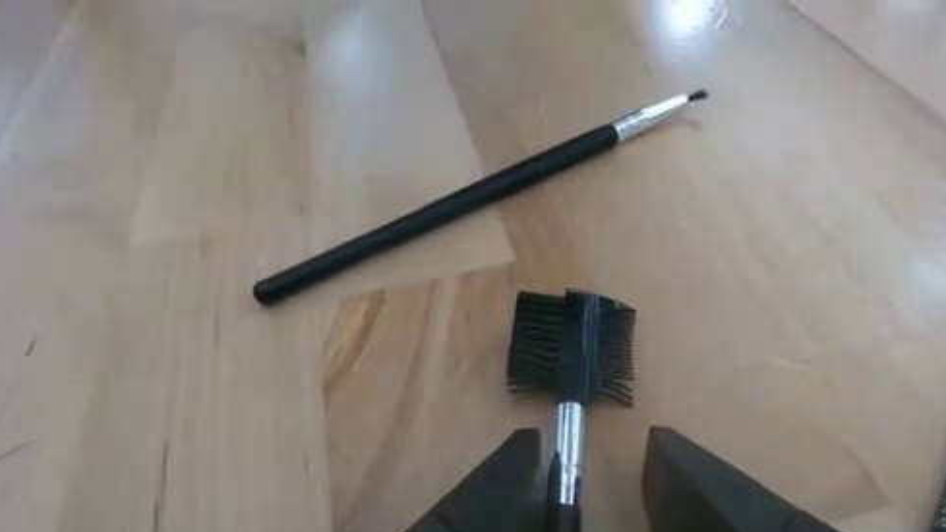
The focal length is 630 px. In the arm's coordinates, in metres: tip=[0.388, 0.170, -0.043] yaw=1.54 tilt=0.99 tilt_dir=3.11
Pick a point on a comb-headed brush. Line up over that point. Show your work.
Comb-headed brush: at (573, 349)
Going straight down, the gripper lands at: (599, 476)
Gap right in the image ≈ -0.005 m
Gap up in the image ≈ 0.023 m
Image right, in the arm's axes = (cos(yaw), sin(yaw)) = (cos(1.54), sin(1.54)) = (0.031, 1.000)
Image up, in the arm's axes = (-sin(yaw), cos(yaw)) = (-1.000, 0.031)
Move = gap right × image right + gap up × image up = -0.005 × (0.031, 1.000) + 0.023 × (-1.000, 0.031) = (-0.023, -0.004) m
Goal = tip + move = (0.388, 0.170) + (-0.023, -0.004) = (0.365, 0.166) m
Distance to move = √((-0.023)² + (-0.004)²) = 0.023 m
Lined up before moving (within 0.02 m)? 0.023 ≥ 0.02, so no
